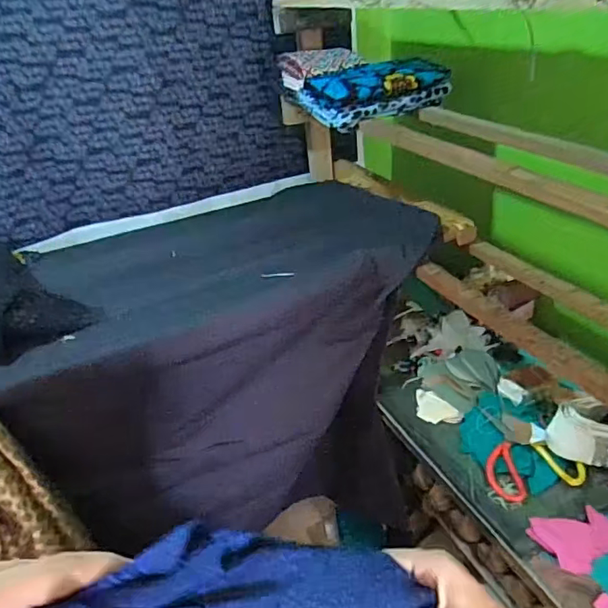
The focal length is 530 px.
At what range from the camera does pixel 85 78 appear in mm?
1189

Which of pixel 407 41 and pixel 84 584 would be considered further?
pixel 407 41

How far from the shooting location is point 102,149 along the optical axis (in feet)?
4.157

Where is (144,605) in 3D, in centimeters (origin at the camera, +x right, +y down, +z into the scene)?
(-7.3, 13.9, 24.5)

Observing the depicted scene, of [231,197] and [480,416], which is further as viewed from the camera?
[231,197]

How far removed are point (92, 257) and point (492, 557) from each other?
3.280 feet

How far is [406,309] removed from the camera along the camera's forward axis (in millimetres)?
1238

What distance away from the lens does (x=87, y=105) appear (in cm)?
121.4

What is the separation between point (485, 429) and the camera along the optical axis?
3.062 ft

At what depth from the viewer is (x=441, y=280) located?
0.982m

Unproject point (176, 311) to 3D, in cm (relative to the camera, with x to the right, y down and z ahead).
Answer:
(-22.6, 1.3, 94.1)

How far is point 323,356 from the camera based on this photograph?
1.048 m

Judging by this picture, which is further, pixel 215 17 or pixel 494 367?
pixel 215 17

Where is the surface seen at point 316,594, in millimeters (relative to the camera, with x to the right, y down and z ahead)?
(7, 162, 296)

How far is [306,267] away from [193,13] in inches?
27.48

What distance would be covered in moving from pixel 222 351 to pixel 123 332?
0.579 feet

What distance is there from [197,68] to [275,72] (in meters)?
0.192

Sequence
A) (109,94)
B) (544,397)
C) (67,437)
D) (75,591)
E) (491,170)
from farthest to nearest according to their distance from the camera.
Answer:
(109,94) > (544,397) > (67,437) > (491,170) > (75,591)

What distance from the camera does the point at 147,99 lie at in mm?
1261

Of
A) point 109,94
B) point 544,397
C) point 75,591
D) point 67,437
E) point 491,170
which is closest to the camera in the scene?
point 75,591

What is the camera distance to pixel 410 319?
1253mm

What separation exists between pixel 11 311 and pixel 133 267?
0.953 feet

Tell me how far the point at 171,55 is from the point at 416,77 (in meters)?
0.577
